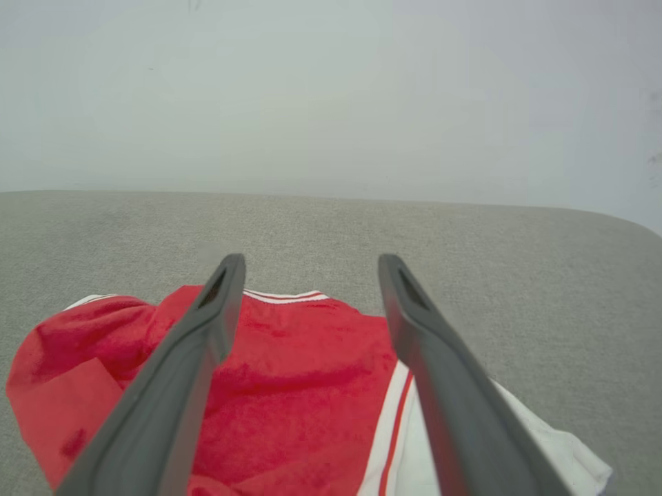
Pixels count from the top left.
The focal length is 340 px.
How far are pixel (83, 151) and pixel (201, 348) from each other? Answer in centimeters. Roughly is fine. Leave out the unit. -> 79
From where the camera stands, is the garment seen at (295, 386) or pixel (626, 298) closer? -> garment seen at (295, 386)
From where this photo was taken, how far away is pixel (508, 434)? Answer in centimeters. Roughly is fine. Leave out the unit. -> 6
